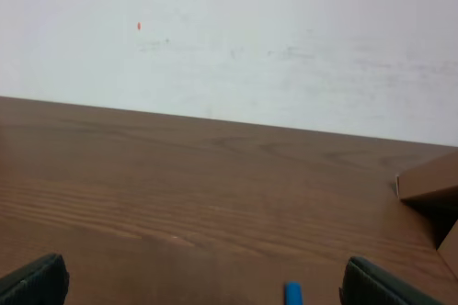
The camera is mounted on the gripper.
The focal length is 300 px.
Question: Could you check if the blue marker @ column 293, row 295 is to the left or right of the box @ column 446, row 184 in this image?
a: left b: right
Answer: a

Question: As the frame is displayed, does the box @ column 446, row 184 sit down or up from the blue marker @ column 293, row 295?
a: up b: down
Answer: a

